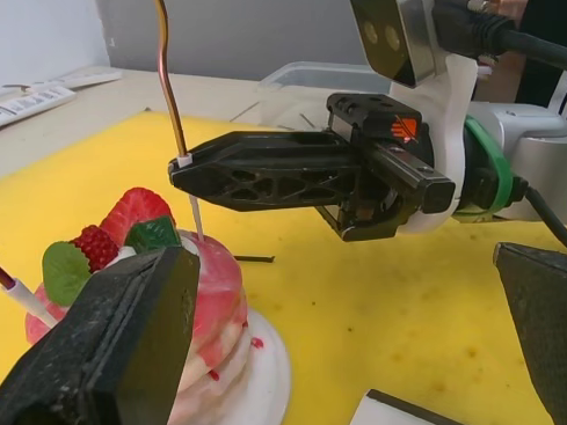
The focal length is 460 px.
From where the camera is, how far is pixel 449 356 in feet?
0.76

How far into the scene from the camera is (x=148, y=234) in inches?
6.69

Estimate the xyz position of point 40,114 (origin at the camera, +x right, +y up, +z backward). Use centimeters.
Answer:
(-33.3, 13.5, -63.6)

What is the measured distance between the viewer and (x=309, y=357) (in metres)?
0.23

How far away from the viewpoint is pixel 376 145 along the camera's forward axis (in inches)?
6.95

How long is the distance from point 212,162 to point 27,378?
12.2 cm

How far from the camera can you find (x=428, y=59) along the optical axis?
16.5 centimetres

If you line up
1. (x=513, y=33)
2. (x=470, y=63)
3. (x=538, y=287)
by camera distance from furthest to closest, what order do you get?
1. (x=470, y=63)
2. (x=513, y=33)
3. (x=538, y=287)

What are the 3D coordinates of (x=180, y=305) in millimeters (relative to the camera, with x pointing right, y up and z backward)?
(-19, -17, -86)

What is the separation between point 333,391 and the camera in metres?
0.22

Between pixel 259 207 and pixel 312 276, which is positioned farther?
pixel 312 276

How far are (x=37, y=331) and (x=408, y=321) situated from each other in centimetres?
18.3

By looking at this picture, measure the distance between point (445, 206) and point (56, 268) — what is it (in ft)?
0.45

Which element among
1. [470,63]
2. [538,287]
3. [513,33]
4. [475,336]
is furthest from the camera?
[475,336]

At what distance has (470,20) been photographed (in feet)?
0.46

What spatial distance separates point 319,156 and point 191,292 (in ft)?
0.33

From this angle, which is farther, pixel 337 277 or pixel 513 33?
pixel 337 277

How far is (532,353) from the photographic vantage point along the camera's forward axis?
0.08m

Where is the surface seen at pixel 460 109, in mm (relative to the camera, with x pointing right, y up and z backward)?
(71, 41, -180)

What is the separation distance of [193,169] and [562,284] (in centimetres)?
13.2

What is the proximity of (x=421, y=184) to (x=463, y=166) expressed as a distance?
0.05m

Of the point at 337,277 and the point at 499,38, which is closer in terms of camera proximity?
the point at 499,38

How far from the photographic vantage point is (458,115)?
0.18m
